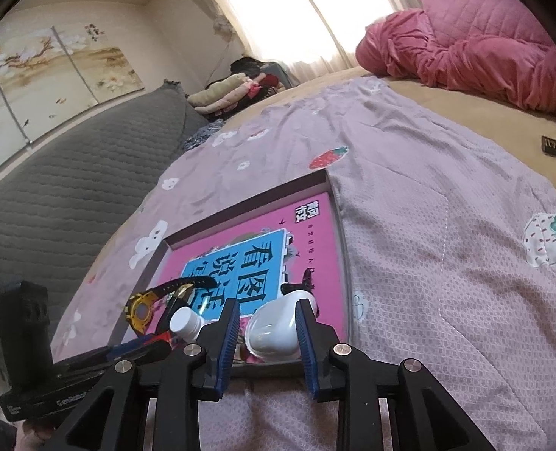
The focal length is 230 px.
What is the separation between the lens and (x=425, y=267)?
6.37 inches

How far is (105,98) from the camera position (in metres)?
1.11

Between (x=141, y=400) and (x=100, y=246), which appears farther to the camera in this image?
(x=100, y=246)

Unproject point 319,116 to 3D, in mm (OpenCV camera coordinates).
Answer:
(113, -294, 574)

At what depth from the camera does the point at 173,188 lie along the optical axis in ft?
2.30

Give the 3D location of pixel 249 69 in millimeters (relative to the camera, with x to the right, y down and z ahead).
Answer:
(-270, -1636, 2035)

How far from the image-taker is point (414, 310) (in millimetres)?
133

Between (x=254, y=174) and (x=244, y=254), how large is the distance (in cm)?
23.6

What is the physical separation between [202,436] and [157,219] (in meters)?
0.55

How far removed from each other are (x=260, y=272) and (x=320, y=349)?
0.17 metres

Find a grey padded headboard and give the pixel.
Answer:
(65, 174)

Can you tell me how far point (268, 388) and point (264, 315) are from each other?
62 mm

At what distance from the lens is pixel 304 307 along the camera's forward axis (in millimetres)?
108

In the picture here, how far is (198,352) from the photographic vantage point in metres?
0.07

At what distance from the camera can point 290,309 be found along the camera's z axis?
13.5cm

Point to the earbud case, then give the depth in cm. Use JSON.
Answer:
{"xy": [277, 329], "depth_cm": 12.9}

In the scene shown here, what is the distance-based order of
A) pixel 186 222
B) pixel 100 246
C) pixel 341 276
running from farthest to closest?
pixel 100 246 → pixel 186 222 → pixel 341 276

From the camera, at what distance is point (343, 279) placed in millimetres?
182
